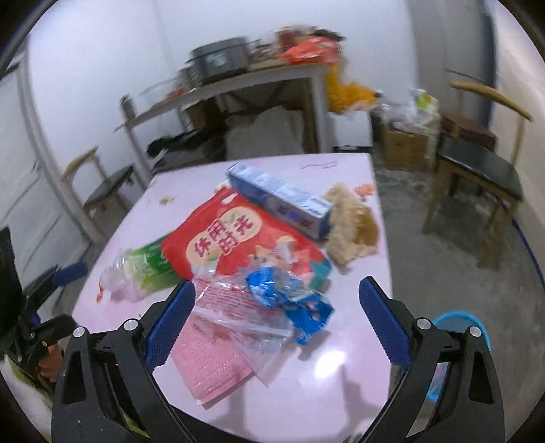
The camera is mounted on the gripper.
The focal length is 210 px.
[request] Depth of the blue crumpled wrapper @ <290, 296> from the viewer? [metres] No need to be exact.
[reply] about 0.18 m
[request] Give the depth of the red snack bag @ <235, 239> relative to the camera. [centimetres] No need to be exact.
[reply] about 25 cm
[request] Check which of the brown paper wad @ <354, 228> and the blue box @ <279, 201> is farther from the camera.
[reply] the blue box
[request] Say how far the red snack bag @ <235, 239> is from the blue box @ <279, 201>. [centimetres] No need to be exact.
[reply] about 10 cm
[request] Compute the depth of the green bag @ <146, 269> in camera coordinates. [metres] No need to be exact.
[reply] about 0.27 m
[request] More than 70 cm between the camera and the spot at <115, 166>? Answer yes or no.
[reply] yes
